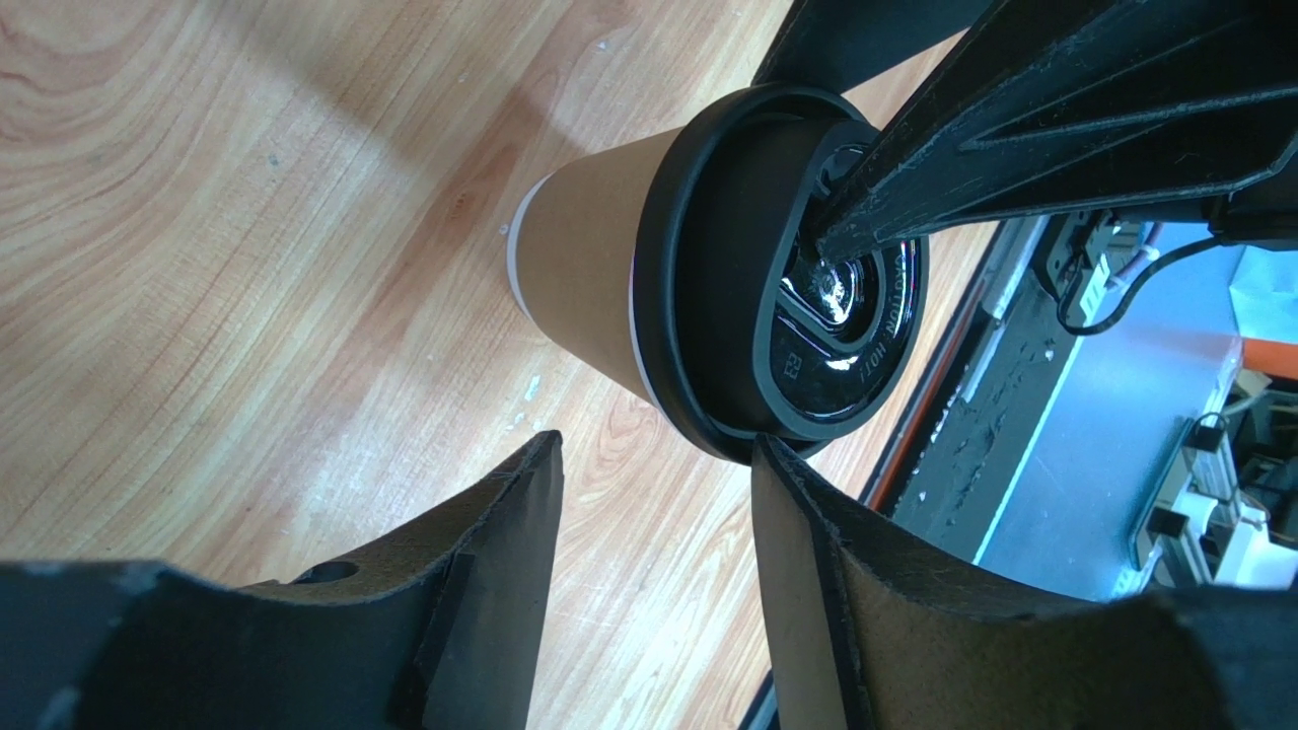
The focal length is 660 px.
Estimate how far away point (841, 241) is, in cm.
13.5
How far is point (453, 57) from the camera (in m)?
0.19
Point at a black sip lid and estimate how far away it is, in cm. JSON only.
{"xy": [777, 331], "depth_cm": 13.4}
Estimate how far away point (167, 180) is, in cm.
15.5
